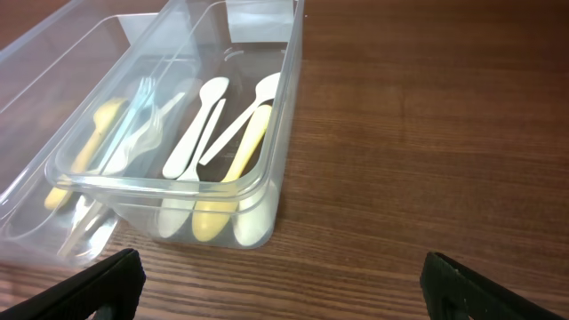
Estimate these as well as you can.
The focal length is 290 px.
From the viewpoint of this photo, point 497,244 is 0.213 m away.
The distance between the lens and point 488,198 is 0.238 m.
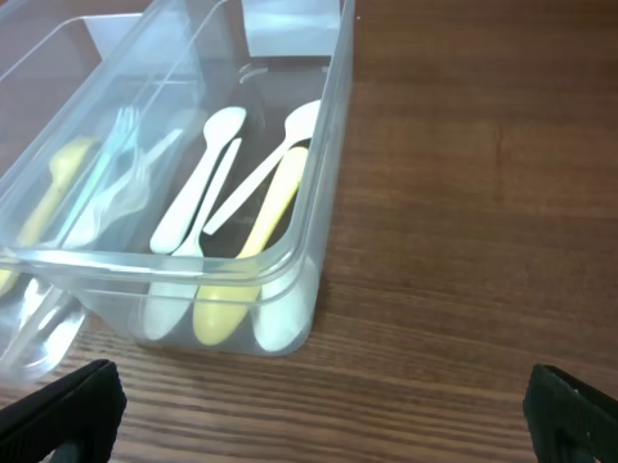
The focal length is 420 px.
From the viewpoint of this photo, point 231,430 is 0.207 m away.
The distance between the lens and point 242,91 is 0.392 m.
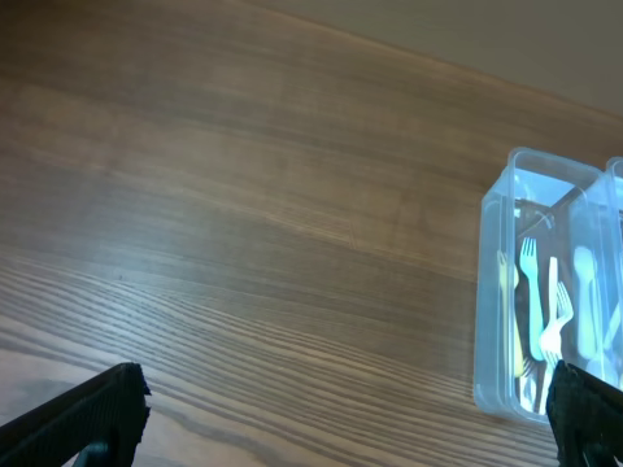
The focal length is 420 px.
From the viewpoint of this photo, point 404,427 is 0.440 m away.
The distance between the lens and point 282,223 is 0.533 m.
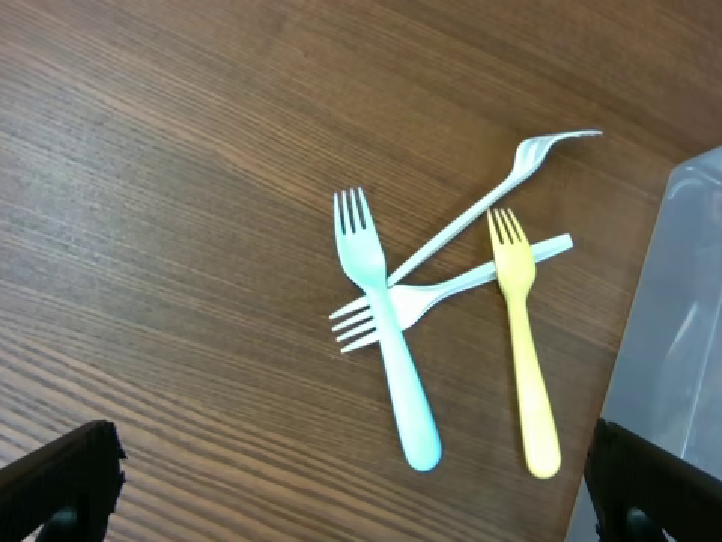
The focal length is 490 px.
From the viewpoint of this photo, point 473,119 is 0.305 m away.
The distance between the lens and point 51,453 is 0.076 m.
